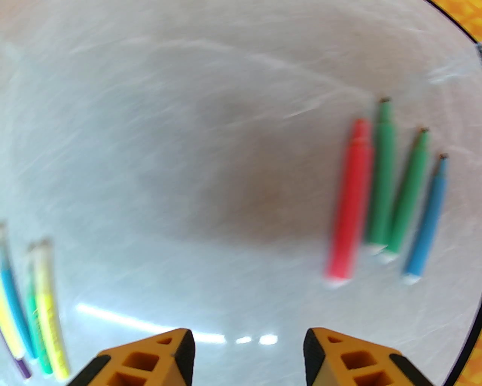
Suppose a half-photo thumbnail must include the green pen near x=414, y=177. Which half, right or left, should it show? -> right
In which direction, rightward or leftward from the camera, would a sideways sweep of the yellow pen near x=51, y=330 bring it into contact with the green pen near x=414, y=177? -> rightward
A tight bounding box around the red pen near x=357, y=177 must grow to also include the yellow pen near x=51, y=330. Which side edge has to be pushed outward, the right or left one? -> left
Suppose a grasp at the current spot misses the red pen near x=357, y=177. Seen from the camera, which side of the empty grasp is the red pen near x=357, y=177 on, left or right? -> right
